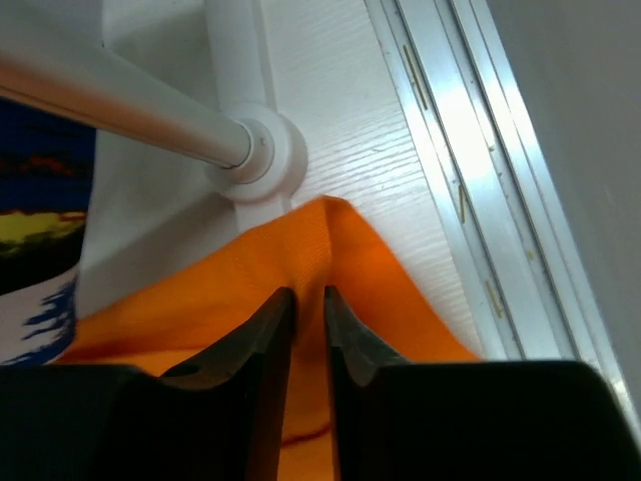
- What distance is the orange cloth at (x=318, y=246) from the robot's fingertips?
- 2.6 cm
